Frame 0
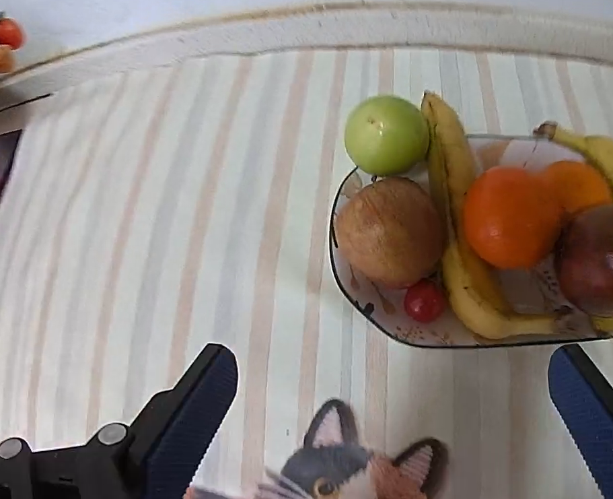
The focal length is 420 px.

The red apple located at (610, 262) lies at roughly 167 mm from the camera.
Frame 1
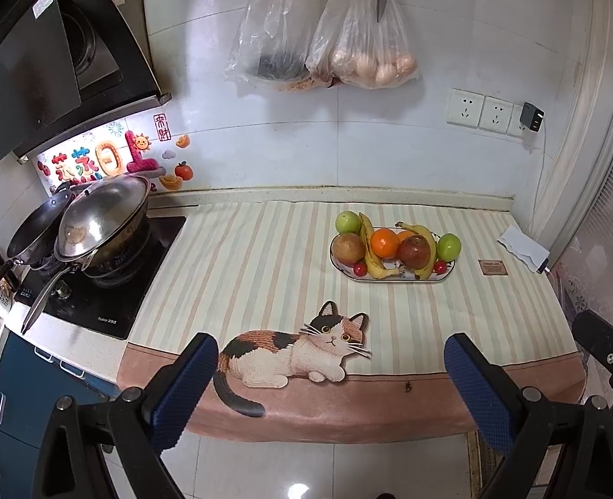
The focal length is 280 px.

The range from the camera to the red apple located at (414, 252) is 497 mm.
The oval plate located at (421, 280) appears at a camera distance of 530 mm.
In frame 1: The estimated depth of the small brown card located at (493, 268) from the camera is 562 mm.
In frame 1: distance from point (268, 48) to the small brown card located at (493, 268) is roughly 678 mm
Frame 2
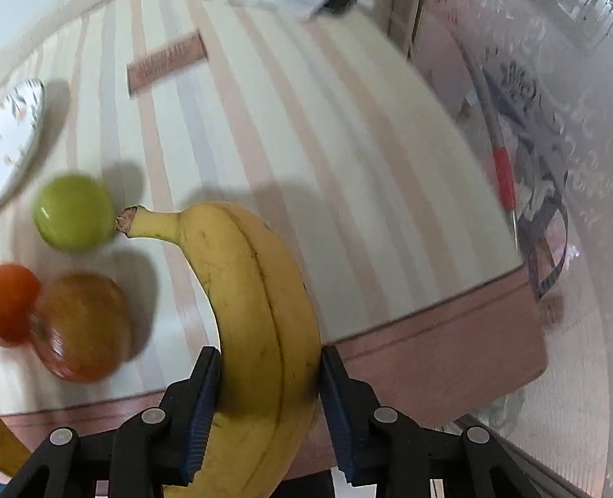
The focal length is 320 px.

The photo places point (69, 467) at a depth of 43 mm.
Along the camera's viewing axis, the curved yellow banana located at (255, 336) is 100 mm out.
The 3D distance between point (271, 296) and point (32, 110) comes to 344 mm.
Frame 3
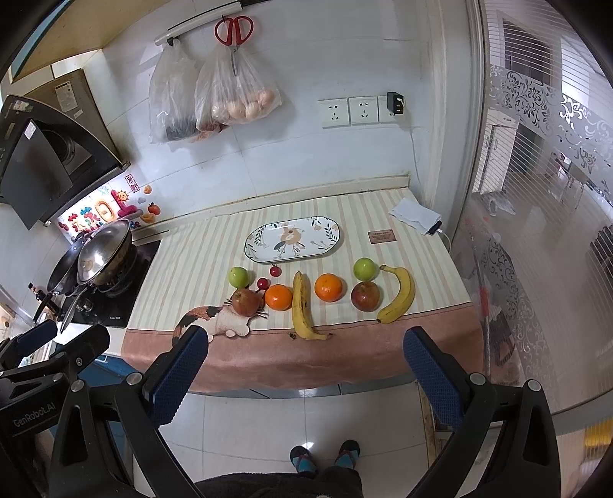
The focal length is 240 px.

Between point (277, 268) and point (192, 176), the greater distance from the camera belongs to point (192, 176).
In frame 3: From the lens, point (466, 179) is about 575 mm away.
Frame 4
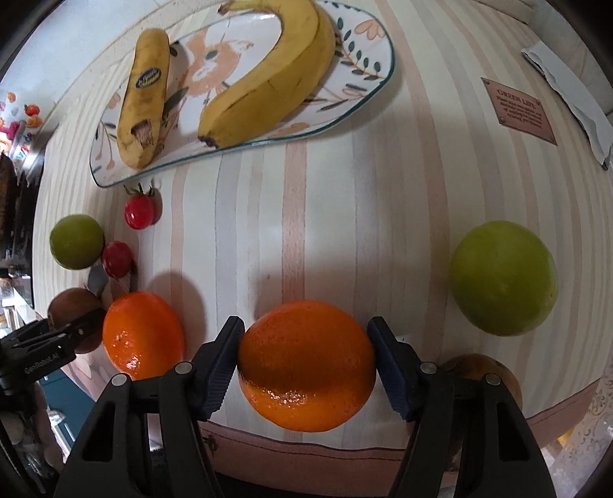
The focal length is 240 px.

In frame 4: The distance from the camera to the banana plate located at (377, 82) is 96 mm.
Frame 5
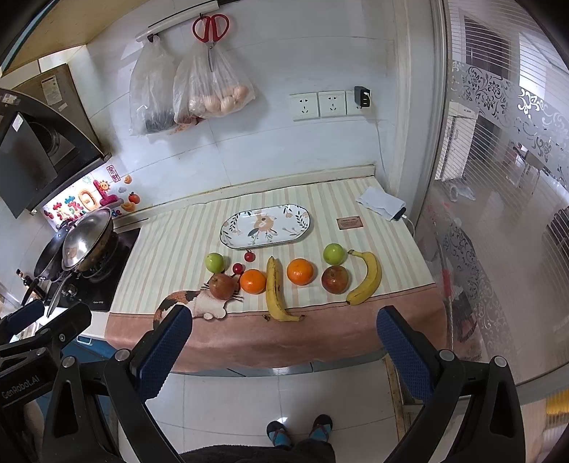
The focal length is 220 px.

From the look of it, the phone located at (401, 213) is 648 mm from the camera.
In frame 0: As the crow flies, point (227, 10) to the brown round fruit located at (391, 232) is 304 mm.
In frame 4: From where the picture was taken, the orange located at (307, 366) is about 81 mm away.
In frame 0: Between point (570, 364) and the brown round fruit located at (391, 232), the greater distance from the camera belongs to the brown round fruit located at (391, 232).
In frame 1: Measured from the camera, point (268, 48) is 396 mm away.
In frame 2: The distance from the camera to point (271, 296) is 106 mm.
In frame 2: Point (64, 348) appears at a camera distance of 120 mm.
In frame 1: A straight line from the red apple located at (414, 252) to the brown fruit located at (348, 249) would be 131 mm long.
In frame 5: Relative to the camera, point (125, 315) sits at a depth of 543 mm.
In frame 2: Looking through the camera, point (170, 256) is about 181 mm away.
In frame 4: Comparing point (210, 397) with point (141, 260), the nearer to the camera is point (210, 397).
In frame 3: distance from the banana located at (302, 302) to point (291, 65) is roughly 626 mm
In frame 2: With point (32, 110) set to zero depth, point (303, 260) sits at -45 mm.
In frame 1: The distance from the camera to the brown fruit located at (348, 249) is 550 mm.
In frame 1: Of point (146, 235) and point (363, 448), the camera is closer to point (146, 235).
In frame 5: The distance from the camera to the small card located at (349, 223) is 666 mm.
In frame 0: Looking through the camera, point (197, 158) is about 362 mm away.
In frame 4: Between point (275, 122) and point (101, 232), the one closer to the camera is point (275, 122).
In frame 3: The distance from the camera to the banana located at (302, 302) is 525 mm.
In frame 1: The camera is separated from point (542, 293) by 490 mm.
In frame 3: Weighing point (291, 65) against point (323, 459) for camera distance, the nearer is point (291, 65).
